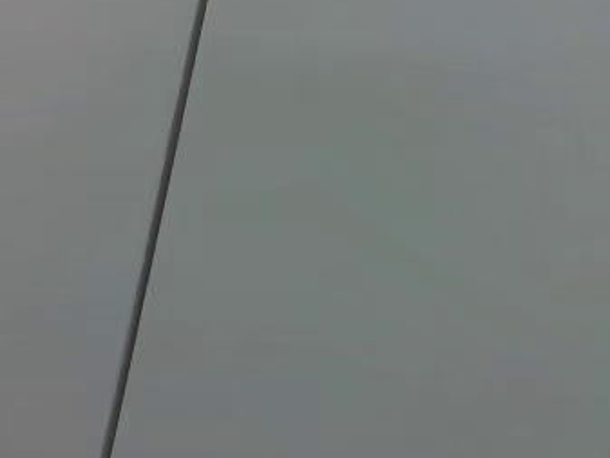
Q1. What depth does the camera see the spot at pixel (326,6) at?
A1. The camera is 47.3 cm from the spot at pixel (326,6).

Q2. Where along the depth axis is the spot at pixel (214,33), counting from the camera?
A2. 47.5 cm.

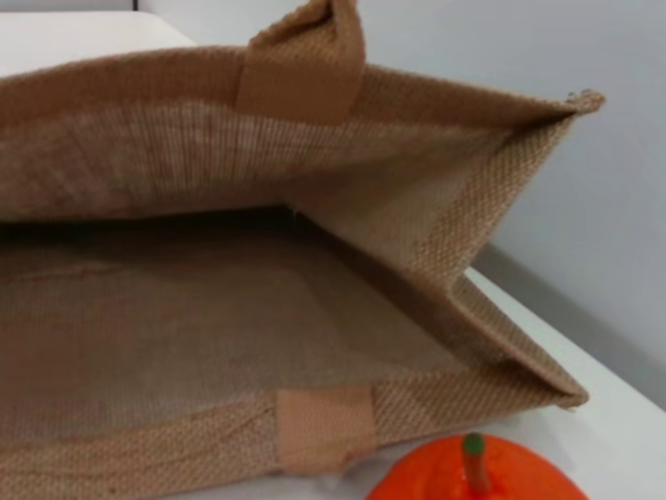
Q3. What depth does the camera see the spot at pixel (158,16) at?
A3. The camera is 76.3 cm from the spot at pixel (158,16).

Q4. Where along the depth axis is the spot at pixel (543,36), counting from the camera?
A4. 35.3 cm.

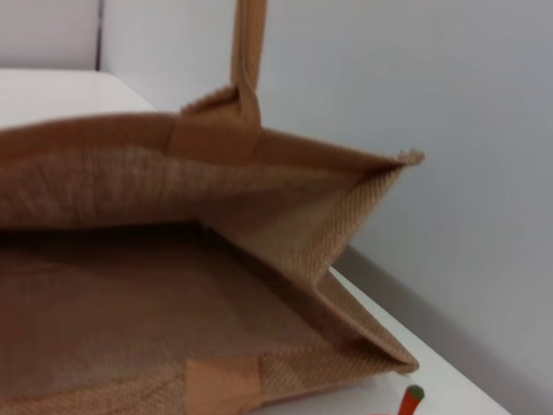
Q5. What depth does the camera see the spot at pixel (25,42) at?
A5. The camera is 76.1 cm from the spot at pixel (25,42).

Q6. Where along the depth axis is the spot at pixel (371,58), counting from the camera?
A6. 41.4 cm.

